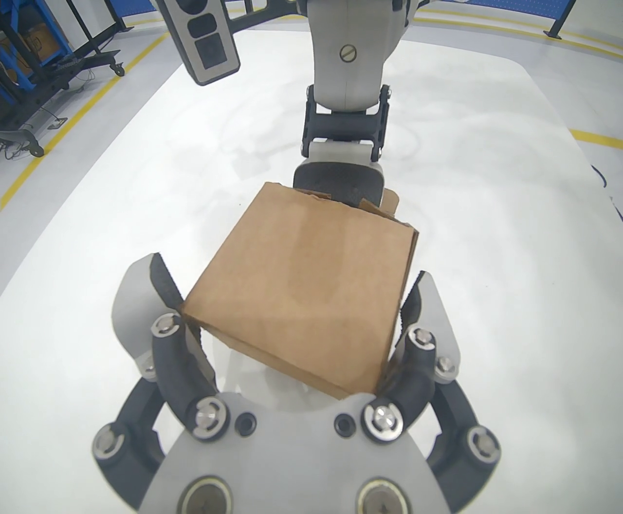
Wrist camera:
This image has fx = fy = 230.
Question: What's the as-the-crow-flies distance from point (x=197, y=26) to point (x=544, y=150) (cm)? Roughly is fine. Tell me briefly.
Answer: It comes to 38 cm.

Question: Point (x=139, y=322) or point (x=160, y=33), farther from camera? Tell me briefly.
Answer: Point (x=160, y=33), it's more distant.

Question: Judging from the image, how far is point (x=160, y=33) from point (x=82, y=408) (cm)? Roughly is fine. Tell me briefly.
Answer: I get 340 cm.

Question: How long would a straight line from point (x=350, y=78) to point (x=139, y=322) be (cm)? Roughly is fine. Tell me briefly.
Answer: Approximately 15 cm.

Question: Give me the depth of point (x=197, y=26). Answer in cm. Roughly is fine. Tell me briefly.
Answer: It's about 13 cm away.

